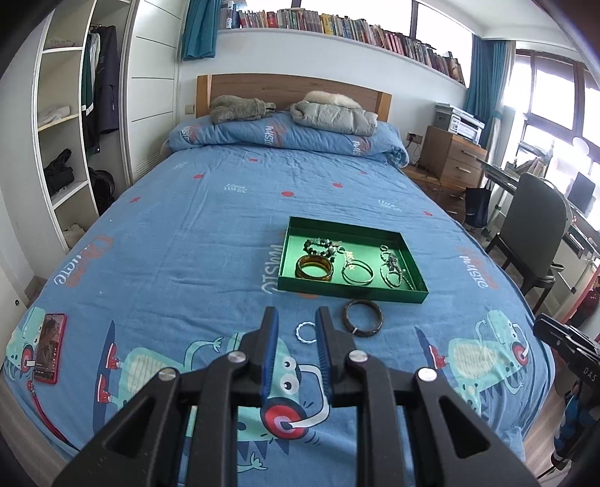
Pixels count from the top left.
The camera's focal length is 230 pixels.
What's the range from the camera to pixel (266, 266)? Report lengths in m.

The camera is 0.462 m from pixel (266, 266).

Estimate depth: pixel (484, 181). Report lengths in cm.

Roughly 157.9 cm.

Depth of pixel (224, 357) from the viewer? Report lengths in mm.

Pixel (224, 357) sits about 76 mm away.

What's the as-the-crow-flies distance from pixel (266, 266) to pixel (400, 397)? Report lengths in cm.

41.1 cm

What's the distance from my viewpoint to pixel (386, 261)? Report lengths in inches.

Maybe 20.3 in.

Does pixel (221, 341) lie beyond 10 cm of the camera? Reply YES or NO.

YES.

